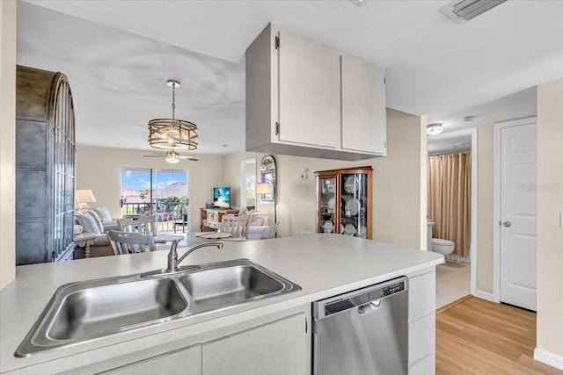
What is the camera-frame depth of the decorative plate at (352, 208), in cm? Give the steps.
Opposite edges: (352, 198), (352, 216)
Real size across the view ≈ 25.1 cm
Size in pixels = 216 − 198 = 18 px
Focal length ≈ 260 px
Distance from the camera = focal length × real size / size in pixels = 260 × 25.1 / 18 = 362.6 cm
